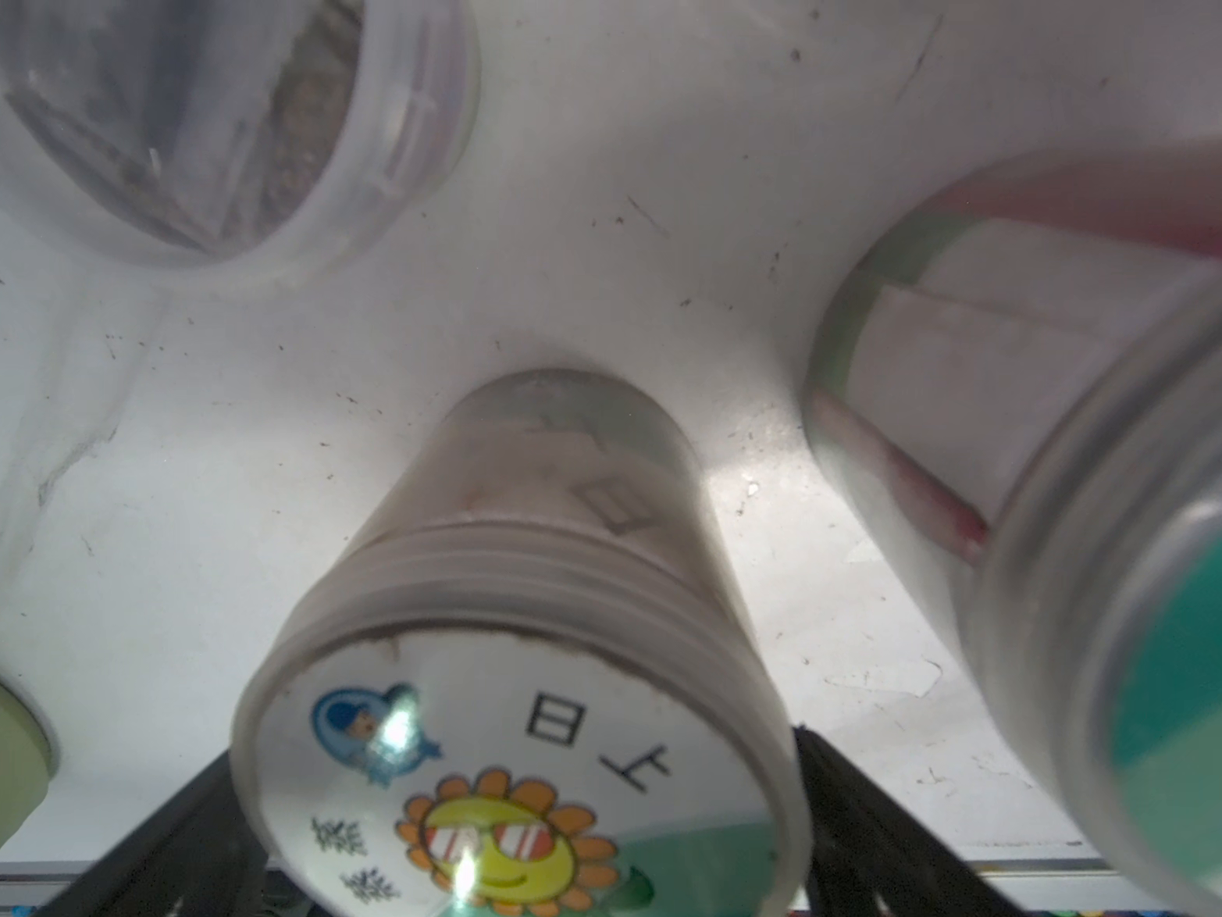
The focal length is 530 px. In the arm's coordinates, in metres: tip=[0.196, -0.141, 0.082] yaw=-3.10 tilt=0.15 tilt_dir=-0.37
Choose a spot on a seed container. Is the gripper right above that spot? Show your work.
Seed container: pixel (511, 769)
Spot straight below the gripper: (568, 548)
Error right in the picture ≈ 0.000 m
Error up in the picture ≈ 0.022 m, after correcting for the viewing angle (in raw pixels, the point is below the landing spot)
Picture right, in the arm's axes = (cos(yaw), sin(yaw)) = (cos(-3.10), sin(-3.10)) = (-0.999, -0.042)
Picture up, in the arm's axes = (-sin(yaw), cos(yaw)) = (0.042, -0.999)
Move = error right × picture right + error up × picture up = 0.000 × (-0.999, -0.042) + 0.022 × (0.042, -0.999) = (0.001, -0.022) m
Target = tip + move = (0.196, -0.141) + (0.001, -0.022) = (0.197, -0.163) m
Distance to move = √(0.001² + (-0.022)²) = 0.022 m
Lined up (within 0.02 m)? 0.022 ≥ 0.02, so no
